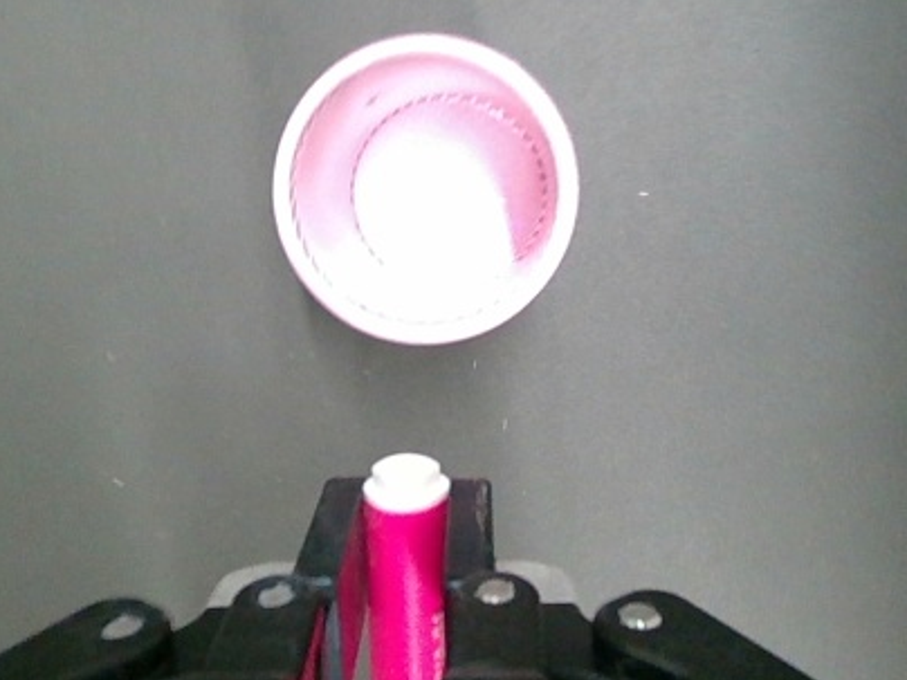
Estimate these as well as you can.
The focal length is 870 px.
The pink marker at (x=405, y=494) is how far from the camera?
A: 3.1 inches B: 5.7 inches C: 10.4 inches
B: 5.7 inches

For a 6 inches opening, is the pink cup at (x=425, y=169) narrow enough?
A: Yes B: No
A: Yes

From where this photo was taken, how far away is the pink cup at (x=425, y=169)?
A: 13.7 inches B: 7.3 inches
A: 13.7 inches

